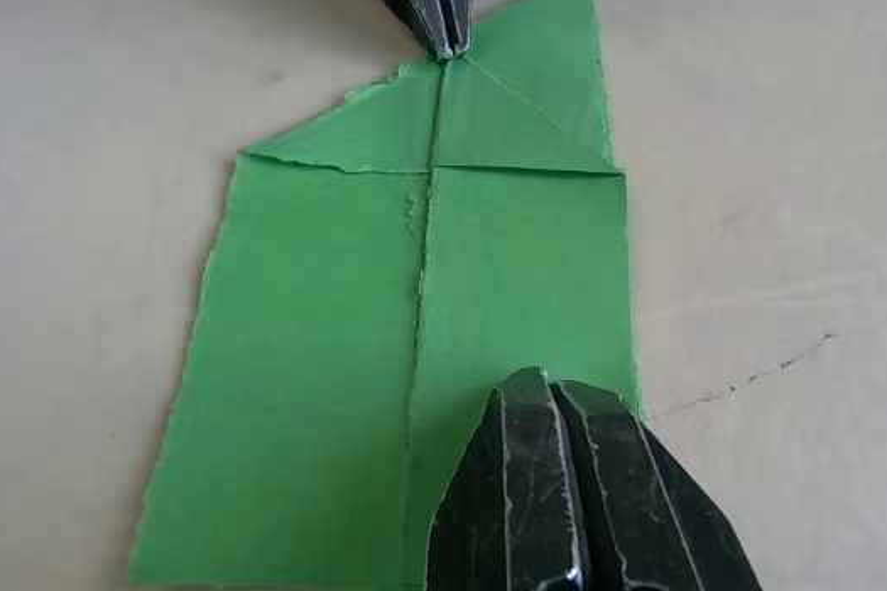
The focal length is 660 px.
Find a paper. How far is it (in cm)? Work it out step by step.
Pixel: (423, 243)
Edges: (207, 270), (627, 285)
Size in the image = sqrt((627 - 207)**2 + (285 - 270)**2) = 420 px
Physical size ~ 7.4 cm
Distance = focal length * physical size / size in the image = 660 * 7.4 / 420 = 11.6 cm
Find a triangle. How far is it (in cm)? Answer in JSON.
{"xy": [490, 127], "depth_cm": 13.3}
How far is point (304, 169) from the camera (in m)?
0.128
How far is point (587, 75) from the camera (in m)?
0.143
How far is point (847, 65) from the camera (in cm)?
14.4
